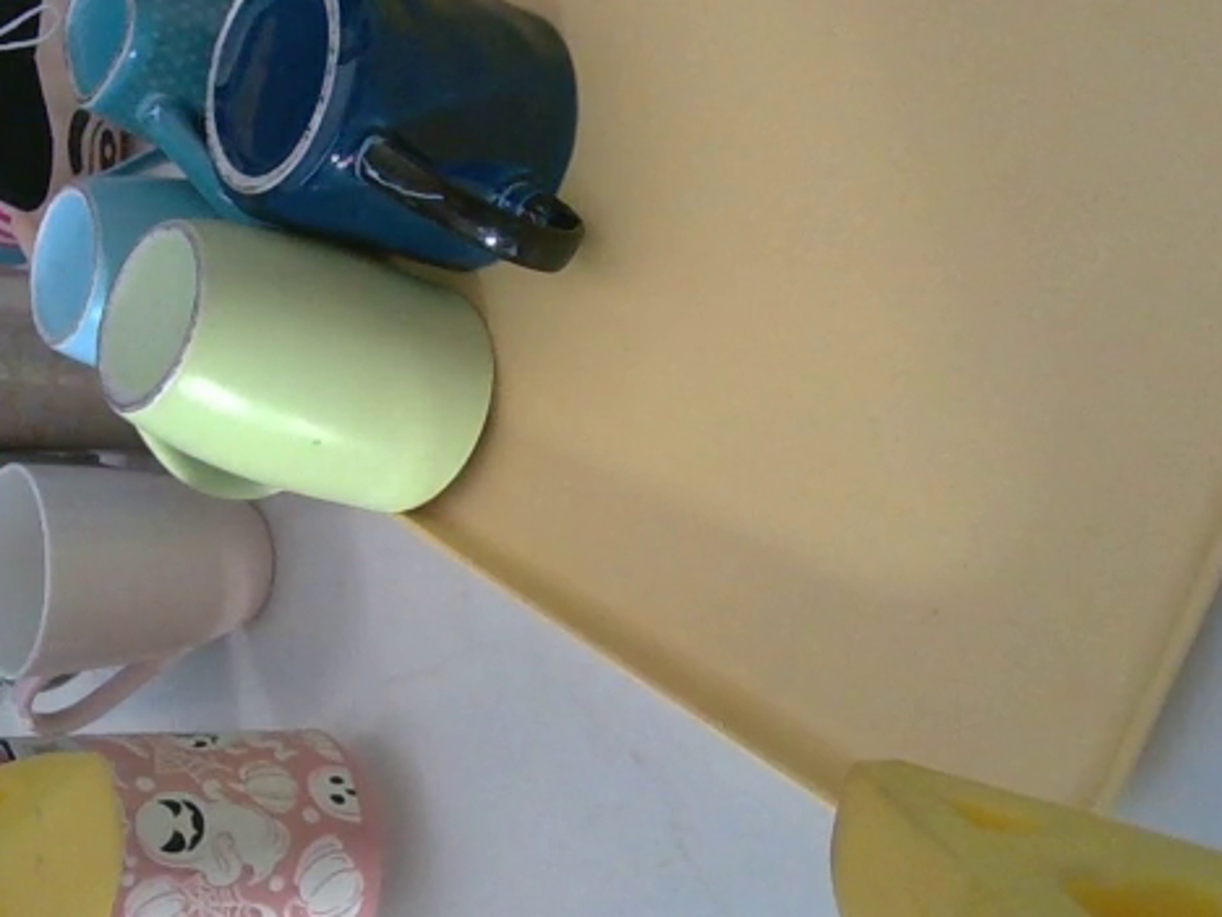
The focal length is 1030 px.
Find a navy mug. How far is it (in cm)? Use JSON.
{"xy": [390, 108], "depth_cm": 27.9}
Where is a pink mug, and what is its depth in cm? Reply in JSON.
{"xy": [249, 886], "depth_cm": 30.0}
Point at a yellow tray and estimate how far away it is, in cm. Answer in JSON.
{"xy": [899, 395], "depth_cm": 24.1}
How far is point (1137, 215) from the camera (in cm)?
20.5
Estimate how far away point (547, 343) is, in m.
0.325
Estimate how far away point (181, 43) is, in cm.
33.0
